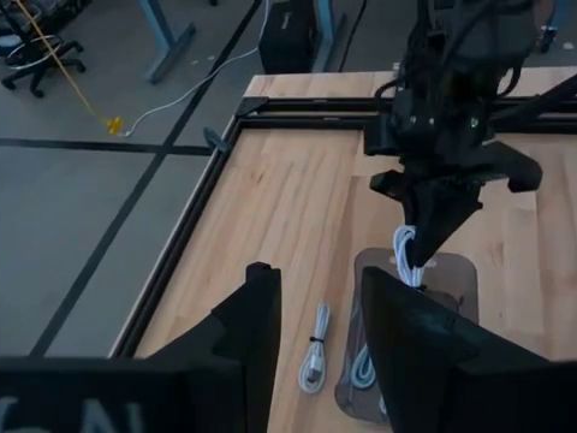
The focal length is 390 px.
**The tray located at (x=444, y=267) or point (x=339, y=47): which one is farther away from the camera?**
point (x=339, y=47)

**Point (x=117, y=261) is how far from the tray located at (x=444, y=267)?**
5.8 feet

**Point (x=76, y=333) nearer to the lens than point (x=176, y=42)?**
yes

**Along the optical axis, what's the offset from point (x=117, y=261) to point (x=108, y=27)?**
6.3 feet

**Depth reading at point (x=10, y=347)?**
5.6 feet

**If I'm looking through this camera, how far away is point (x=9, y=320)?**
5.9 feet

